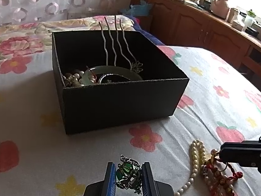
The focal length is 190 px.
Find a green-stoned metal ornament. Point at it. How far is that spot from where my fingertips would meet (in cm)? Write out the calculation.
Where the fingertips would meet: pixel (128, 170), depth ≈ 13.1 cm
Green-stoned metal ornament: pixel (128, 175), depth ≈ 12.0 cm
Forward = object depth - fingertip depth = 12.0 - 13.1 = -1.1 cm
Right of the fingertips ≈ 0.0 cm
Down from the fingertips ≈ 0.0 cm
Total distance = sqrt(forward^2 + right^2 + down^2) = sqrt((-1.1)^2 + 0.0^2 + 0.0^2) = 1.1 cm
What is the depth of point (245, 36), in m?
1.06
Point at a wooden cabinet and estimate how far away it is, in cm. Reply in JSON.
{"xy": [204, 21], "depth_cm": 128.6}
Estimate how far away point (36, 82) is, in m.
0.22
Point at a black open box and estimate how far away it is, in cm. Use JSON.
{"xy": [120, 99], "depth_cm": 16.8}
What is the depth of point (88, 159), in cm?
16.4
